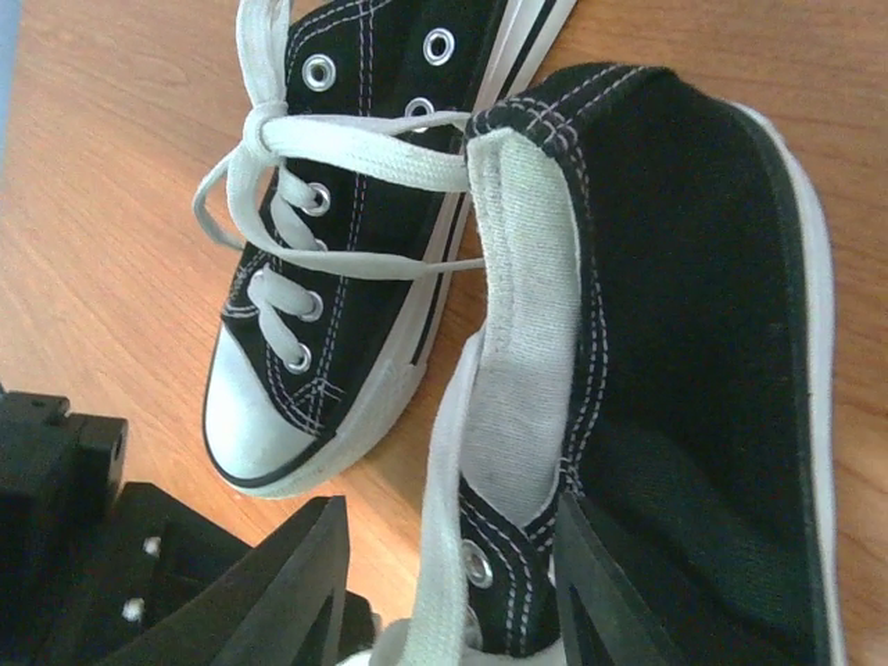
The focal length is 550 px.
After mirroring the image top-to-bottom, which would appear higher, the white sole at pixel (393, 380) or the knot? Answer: the white sole
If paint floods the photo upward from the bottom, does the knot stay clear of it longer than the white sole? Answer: yes
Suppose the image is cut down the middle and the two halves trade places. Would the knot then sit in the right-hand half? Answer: yes
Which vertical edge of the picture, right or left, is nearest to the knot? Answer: left
